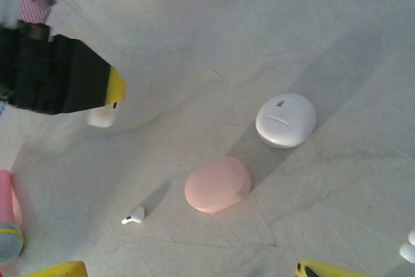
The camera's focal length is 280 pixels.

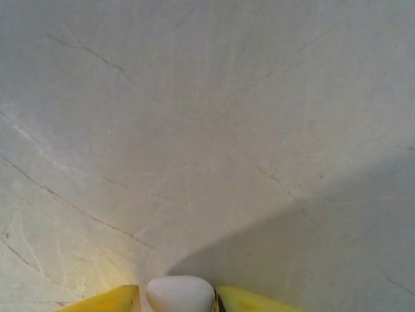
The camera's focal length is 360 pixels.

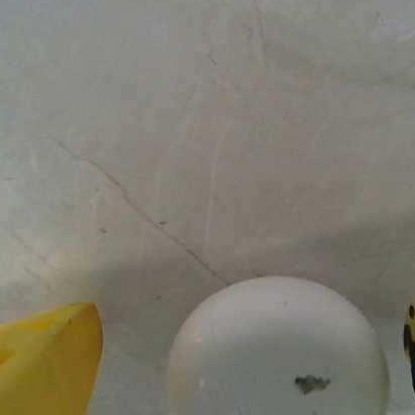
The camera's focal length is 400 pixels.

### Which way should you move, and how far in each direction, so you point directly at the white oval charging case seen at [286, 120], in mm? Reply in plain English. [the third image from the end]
Go 81 mm to the right and 8 mm up.

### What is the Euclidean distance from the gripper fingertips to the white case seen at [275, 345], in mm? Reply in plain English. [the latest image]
18 mm in a straight line.

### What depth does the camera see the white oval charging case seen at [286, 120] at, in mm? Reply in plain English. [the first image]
The white oval charging case seen at [286, 120] sits about 230 mm away.

